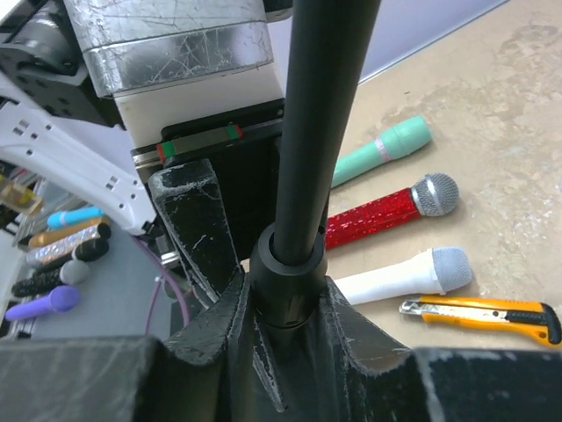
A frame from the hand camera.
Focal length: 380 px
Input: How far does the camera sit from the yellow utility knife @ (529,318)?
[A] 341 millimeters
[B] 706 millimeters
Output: [A]
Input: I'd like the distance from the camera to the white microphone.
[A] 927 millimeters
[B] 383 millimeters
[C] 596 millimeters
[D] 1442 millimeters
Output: [B]
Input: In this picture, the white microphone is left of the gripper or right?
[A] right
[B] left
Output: [A]
